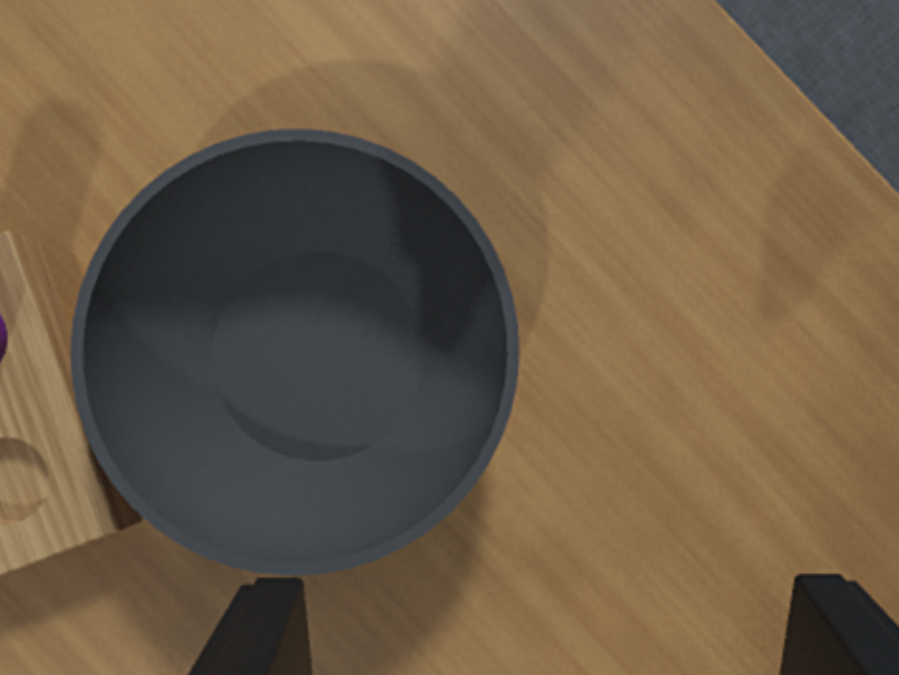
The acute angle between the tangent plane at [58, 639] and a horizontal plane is 0 degrees.
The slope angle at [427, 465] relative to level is 43 degrees.
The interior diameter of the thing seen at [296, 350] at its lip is 0.086 metres.
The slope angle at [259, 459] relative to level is 29 degrees.
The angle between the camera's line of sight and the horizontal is 86 degrees.
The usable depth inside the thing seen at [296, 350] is 0.023 metres.
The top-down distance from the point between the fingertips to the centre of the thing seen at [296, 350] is 0.064 metres.
